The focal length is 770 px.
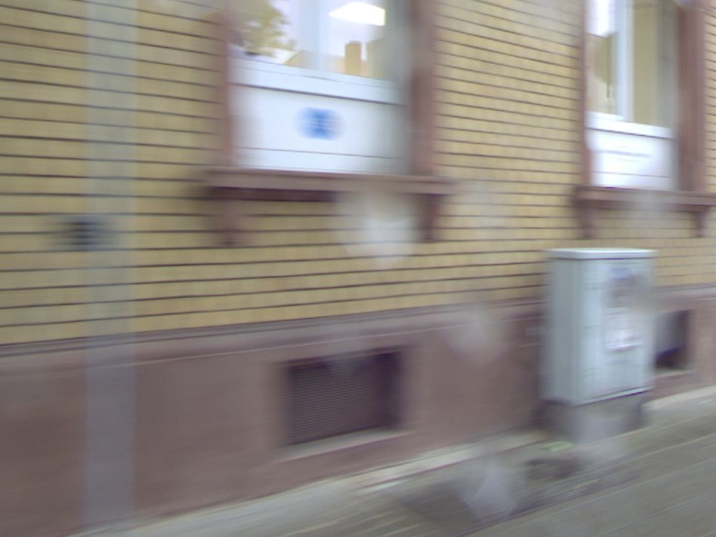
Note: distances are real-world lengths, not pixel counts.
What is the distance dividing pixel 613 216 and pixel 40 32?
13.2 ft

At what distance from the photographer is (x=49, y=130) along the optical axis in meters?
3.57

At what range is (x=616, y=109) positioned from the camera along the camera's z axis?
6029 millimetres

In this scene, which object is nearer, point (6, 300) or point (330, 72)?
point (6, 300)

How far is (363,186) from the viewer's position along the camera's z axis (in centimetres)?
430

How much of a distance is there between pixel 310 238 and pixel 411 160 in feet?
2.94

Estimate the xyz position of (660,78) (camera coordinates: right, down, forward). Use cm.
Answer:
(269, -162, 646)

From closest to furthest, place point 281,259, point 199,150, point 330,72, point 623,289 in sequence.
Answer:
point 199,150 < point 281,259 < point 330,72 < point 623,289

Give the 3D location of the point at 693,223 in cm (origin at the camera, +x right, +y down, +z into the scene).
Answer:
(287, -36, 623)

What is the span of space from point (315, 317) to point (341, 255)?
1.22 feet

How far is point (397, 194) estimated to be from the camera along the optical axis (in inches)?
179

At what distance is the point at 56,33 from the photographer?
3564 mm

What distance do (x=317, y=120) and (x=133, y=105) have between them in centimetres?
113

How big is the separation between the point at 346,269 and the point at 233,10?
1462 millimetres

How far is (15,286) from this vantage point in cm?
350

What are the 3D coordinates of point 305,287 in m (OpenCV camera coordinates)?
(-0.28, 0.10, 4.28)

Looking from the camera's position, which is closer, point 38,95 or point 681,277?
point 38,95

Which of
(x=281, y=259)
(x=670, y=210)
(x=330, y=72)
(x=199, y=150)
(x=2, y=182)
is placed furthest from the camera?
(x=670, y=210)

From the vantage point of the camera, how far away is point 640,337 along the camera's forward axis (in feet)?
20.7

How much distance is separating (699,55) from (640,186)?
1.56 meters

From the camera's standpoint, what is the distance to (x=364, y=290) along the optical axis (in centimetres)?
451

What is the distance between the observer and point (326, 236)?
4.33 meters

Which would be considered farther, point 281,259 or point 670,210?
point 670,210
